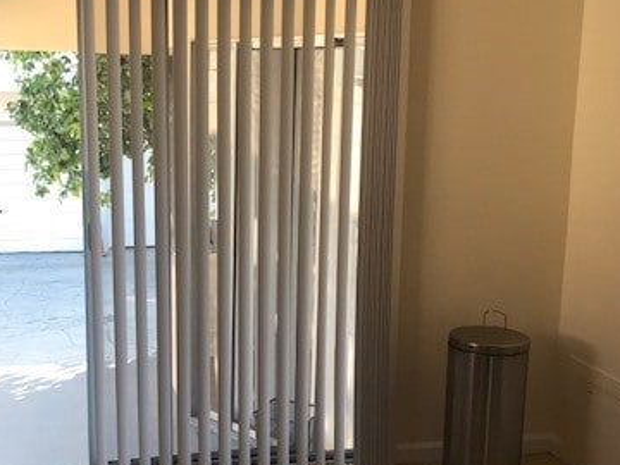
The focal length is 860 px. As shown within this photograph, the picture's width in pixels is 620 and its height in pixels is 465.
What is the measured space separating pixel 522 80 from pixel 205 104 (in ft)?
4.30

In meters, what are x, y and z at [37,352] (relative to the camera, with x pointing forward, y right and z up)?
(5.41, -1.76, -0.77)

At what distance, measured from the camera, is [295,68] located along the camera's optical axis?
3.26 m

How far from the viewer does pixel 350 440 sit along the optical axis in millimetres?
3681

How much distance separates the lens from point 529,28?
11.7 feet

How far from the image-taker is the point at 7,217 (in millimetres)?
6868

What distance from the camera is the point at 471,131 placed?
3556 millimetres

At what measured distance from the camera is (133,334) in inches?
133

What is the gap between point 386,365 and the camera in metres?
3.52

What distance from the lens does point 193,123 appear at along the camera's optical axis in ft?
10.3

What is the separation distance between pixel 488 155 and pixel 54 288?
4963mm

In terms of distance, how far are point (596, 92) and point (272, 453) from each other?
76.4 inches

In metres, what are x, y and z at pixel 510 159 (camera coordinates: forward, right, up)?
(3.61, 0.81, 0.29)

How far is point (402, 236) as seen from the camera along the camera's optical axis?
3.54m

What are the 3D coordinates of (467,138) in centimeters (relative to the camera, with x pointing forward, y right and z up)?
(356, 63, 37)

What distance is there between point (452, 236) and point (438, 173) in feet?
0.89

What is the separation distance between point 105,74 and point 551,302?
208 centimetres

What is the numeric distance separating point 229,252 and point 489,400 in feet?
3.74
